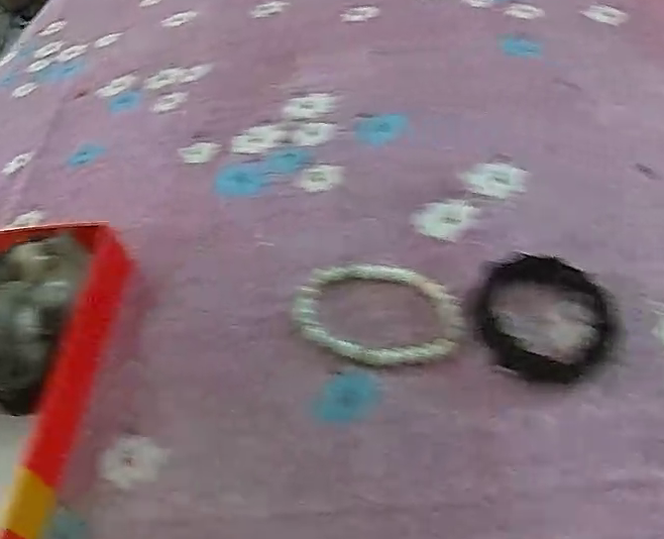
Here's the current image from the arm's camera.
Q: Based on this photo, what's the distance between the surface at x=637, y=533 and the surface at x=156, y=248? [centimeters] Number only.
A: 25.0
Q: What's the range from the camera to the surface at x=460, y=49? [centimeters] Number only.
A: 35.6
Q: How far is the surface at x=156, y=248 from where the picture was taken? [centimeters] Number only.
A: 30.5
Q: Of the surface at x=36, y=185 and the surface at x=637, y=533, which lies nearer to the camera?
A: surface at x=637, y=533
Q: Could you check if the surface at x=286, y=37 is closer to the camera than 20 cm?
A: No
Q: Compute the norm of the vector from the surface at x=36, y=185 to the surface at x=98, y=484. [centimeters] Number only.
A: 22.7
